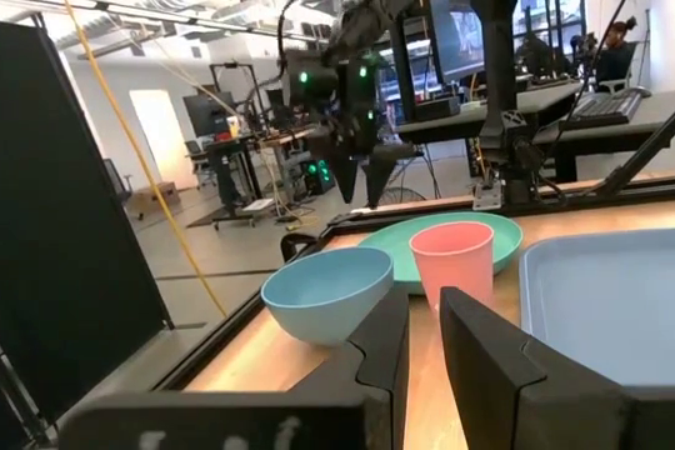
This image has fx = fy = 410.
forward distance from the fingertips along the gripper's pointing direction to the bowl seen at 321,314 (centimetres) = 25
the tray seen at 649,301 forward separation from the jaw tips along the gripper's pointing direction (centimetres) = 27
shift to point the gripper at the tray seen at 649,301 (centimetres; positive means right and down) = [27, 16]
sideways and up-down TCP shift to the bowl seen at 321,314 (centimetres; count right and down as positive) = [-7, 16]
